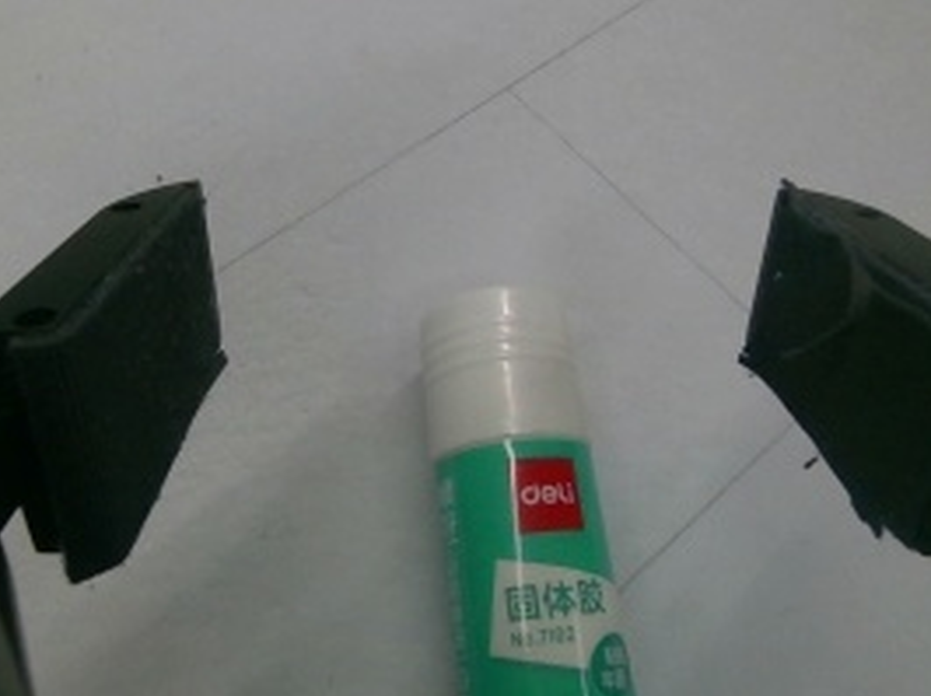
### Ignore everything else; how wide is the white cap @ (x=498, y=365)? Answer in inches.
~0.9 in.

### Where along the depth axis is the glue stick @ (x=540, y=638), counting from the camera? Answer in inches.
~3.9 in.

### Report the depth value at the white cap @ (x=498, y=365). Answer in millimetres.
~115 mm.

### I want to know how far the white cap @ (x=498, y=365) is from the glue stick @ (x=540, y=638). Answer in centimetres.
~3.8 cm.

